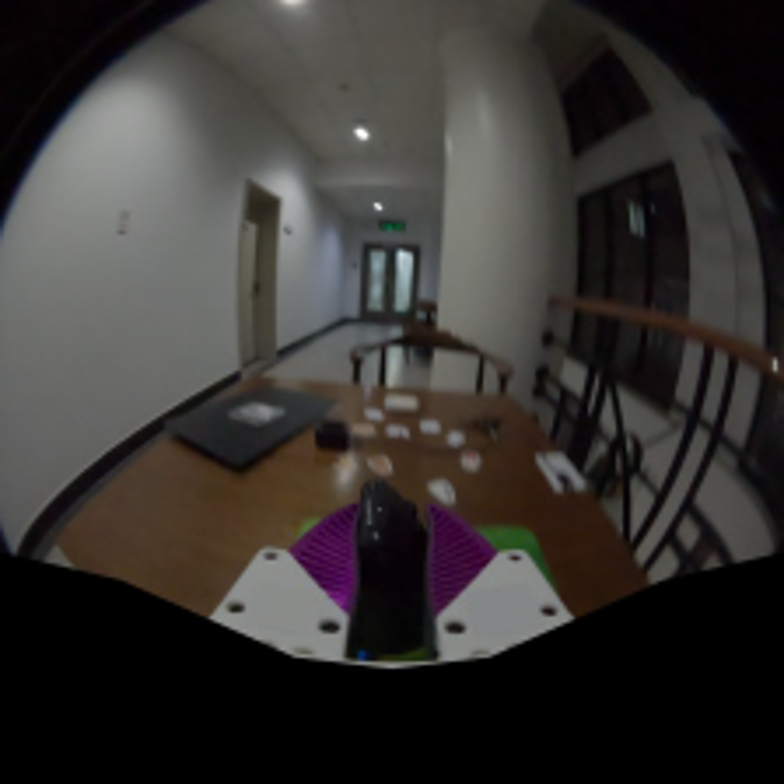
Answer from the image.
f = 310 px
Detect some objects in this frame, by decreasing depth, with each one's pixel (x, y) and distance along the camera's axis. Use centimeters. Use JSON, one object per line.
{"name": "wooden chair", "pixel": [411, 337], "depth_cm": 139.5}
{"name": "small white object", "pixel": [400, 404], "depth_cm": 62.2}
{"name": "small white object", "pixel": [400, 432], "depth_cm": 53.9}
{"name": "small white object", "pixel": [456, 439], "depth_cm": 52.5}
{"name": "small white object", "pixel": [257, 414], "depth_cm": 52.4}
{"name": "small white object", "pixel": [470, 460], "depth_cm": 45.8}
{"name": "small black box", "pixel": [334, 435], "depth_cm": 45.6}
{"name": "black laptop", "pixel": [236, 432], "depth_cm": 45.3}
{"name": "small white object", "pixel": [551, 463], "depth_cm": 45.1}
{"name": "small white object", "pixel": [439, 488], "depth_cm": 38.8}
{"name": "green mat", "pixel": [505, 537], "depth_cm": 29.7}
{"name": "small white object", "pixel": [509, 603], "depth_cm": 6.8}
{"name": "small white object", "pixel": [278, 603], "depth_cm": 6.8}

